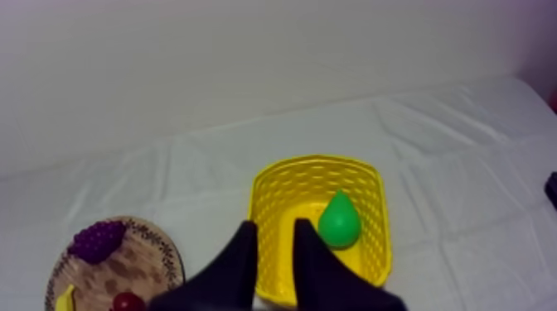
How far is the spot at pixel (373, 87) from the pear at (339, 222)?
~35.6 cm

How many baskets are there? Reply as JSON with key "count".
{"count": 1}

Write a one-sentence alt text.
A dark gripper reaches over a white-covered table with toy fruit on a round patterned plate and in a yellow container.

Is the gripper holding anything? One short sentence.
No, the gripper's fingers are open with nothing held between them.

